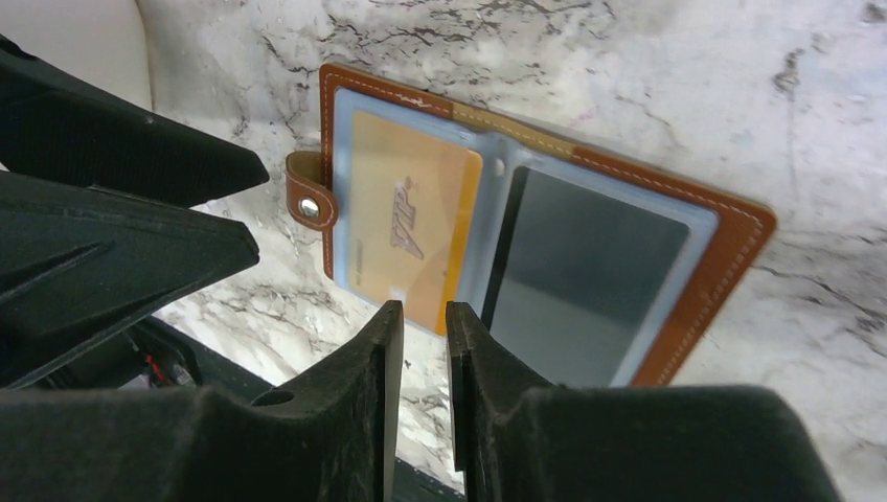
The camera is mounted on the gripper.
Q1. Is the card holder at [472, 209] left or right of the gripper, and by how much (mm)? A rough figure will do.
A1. 16 mm to the right

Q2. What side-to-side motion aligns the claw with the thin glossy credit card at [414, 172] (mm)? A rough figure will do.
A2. 4 mm to the left

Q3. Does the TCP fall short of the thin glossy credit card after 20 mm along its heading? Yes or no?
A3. yes

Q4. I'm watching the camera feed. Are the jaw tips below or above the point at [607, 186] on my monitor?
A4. below

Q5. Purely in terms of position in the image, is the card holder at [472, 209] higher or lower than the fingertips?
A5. higher

